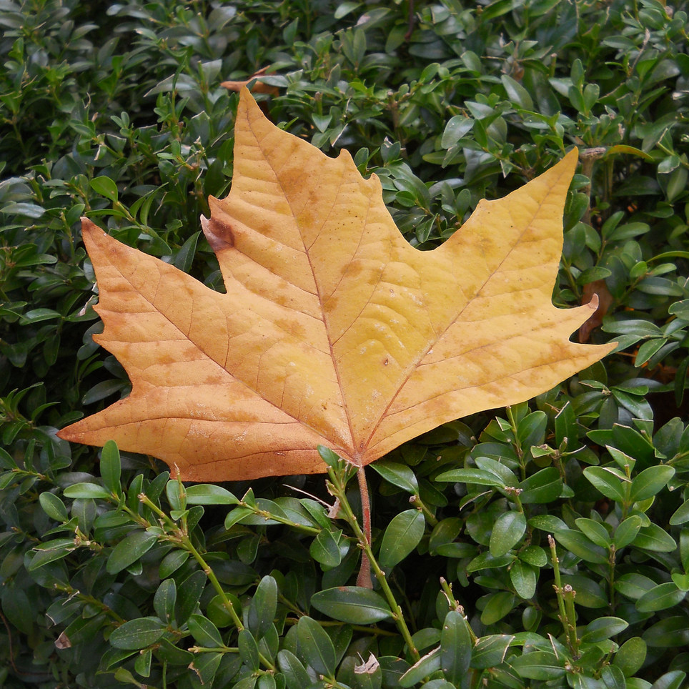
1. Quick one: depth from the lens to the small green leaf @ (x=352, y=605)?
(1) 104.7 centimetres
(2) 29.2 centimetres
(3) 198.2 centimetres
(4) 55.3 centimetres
2
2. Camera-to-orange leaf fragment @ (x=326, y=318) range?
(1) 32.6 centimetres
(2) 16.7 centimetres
1
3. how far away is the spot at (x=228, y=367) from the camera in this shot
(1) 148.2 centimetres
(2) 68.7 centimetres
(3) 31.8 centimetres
3
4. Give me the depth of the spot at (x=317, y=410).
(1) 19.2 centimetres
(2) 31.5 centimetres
2
